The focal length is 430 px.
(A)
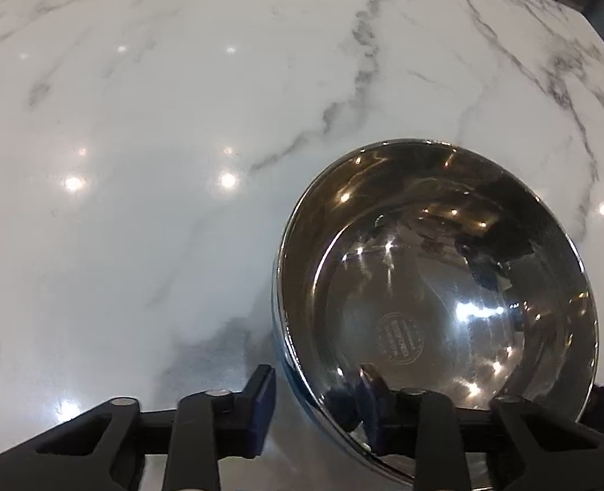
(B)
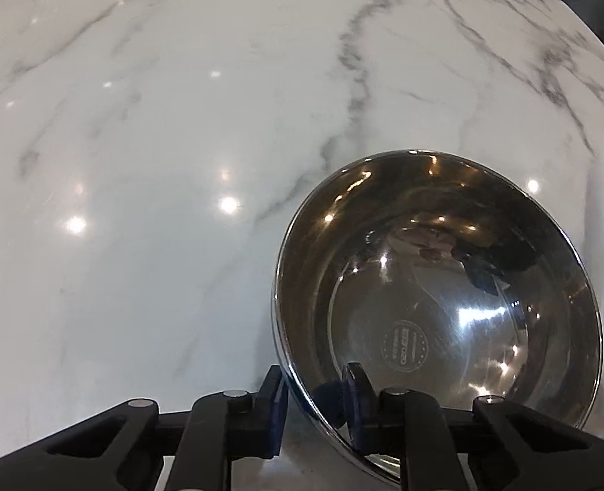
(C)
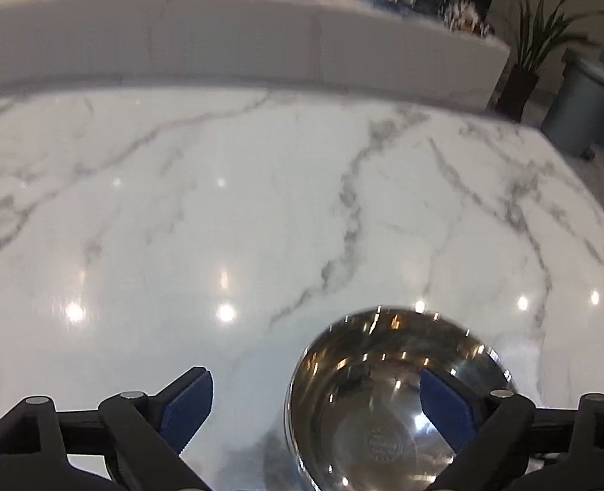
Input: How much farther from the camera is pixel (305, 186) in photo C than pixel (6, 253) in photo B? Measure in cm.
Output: 20.8cm
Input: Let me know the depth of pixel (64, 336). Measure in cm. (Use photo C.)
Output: 25.1cm
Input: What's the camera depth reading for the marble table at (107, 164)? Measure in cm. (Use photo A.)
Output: 20.7cm
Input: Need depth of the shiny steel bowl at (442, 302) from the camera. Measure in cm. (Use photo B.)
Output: 17.7cm
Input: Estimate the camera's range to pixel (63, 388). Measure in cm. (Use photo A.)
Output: 15.6cm
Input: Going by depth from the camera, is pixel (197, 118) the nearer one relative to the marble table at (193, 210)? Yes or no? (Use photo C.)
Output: no
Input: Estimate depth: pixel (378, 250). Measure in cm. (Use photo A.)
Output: 16.6cm
